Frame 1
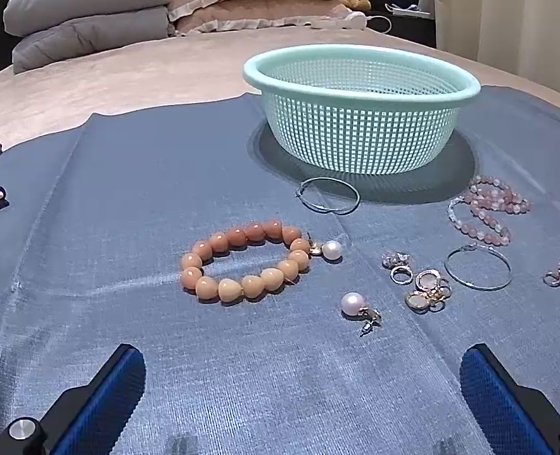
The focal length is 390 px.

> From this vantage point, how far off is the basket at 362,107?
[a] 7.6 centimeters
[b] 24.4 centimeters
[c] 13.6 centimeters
b
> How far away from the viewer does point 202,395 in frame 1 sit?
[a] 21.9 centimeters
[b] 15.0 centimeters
b
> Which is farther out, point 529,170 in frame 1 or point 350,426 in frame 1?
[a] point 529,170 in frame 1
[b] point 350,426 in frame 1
a
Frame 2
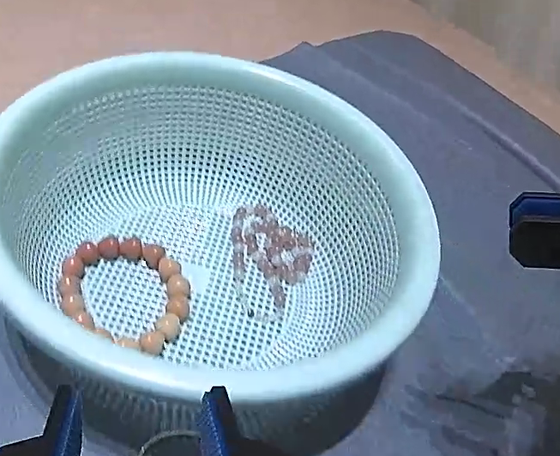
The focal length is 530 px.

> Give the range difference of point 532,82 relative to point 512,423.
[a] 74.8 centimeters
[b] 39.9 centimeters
b
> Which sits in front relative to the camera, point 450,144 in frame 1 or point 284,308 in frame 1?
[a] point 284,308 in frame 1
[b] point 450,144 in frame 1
a
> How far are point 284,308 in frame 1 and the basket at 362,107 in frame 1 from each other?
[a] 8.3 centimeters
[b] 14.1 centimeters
b
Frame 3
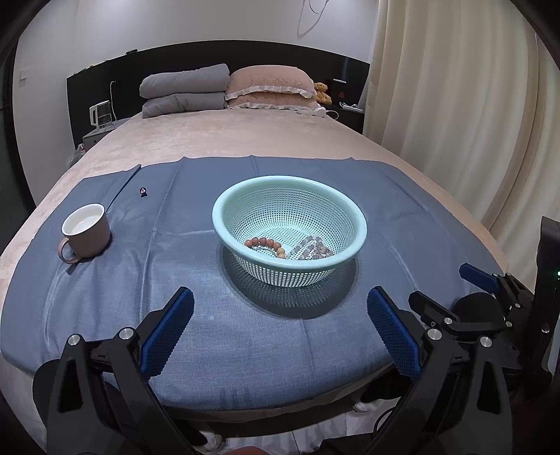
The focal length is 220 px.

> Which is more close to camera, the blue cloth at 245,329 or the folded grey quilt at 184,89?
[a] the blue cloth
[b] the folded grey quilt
a
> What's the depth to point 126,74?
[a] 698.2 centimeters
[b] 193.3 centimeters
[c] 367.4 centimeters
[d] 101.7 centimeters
d
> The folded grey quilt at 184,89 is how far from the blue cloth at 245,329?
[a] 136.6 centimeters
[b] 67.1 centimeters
a
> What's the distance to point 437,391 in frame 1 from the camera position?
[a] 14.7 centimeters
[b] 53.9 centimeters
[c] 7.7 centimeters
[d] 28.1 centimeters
a
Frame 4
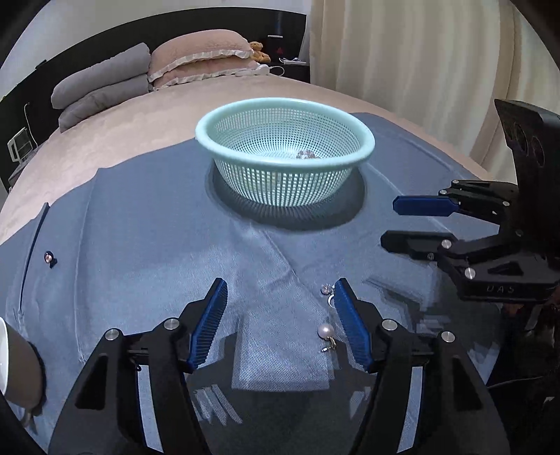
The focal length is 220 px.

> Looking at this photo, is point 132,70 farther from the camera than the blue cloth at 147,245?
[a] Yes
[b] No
a
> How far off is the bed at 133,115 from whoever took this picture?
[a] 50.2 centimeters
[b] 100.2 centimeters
a
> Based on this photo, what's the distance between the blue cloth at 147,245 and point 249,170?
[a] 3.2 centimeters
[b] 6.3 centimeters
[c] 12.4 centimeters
c
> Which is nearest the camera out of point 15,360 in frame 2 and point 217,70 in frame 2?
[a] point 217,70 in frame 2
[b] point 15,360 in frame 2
b
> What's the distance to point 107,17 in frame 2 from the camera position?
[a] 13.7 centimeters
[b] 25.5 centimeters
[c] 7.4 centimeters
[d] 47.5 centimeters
d
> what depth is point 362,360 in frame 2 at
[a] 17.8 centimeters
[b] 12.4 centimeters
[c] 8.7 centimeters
a
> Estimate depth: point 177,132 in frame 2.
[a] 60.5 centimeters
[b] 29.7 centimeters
b
